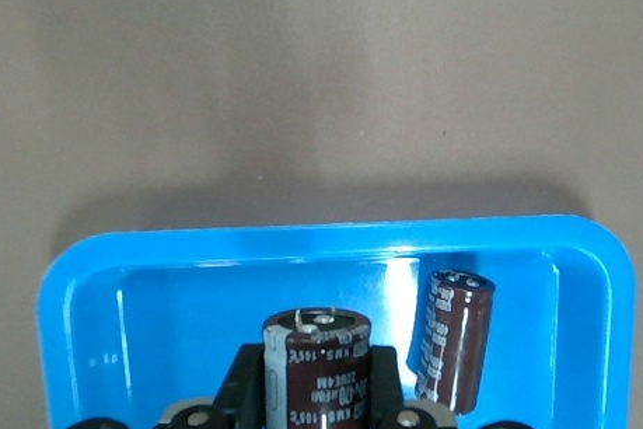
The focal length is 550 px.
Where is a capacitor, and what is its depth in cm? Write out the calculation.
Position in the image: (460, 297)
Endpoints: (421, 336), (485, 346)
Size in pixels = √((485 - 421)² + (346 - 336)²) = 65 px
Real size ≈ 2.9 cm
Depth = focal length × real size / size in pixels = 550 × 2.9 / 65 = 24.5 cm
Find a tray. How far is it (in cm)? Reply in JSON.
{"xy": [147, 314], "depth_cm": 26.2}
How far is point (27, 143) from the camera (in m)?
0.248
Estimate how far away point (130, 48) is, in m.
0.244
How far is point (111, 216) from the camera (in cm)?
25.6
